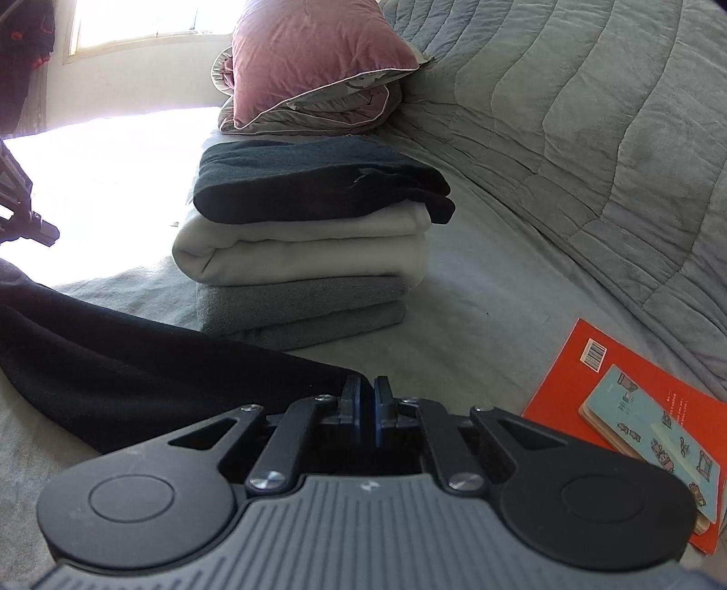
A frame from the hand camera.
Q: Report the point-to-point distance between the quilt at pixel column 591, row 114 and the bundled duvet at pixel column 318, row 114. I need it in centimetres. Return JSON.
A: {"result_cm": 65.2}
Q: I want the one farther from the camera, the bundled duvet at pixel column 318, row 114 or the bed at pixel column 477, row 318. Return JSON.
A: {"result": "bundled duvet"}
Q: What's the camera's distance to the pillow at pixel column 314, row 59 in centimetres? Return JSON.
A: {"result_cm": 53.0}
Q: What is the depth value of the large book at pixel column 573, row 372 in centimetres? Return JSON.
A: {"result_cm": 23.4}
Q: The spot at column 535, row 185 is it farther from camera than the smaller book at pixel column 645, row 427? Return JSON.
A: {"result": true}
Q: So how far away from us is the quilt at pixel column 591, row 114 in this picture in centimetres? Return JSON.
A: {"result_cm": 33.6}
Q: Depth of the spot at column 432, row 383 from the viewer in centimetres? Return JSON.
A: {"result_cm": 21.2}
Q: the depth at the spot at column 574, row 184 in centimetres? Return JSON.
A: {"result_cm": 39.8}
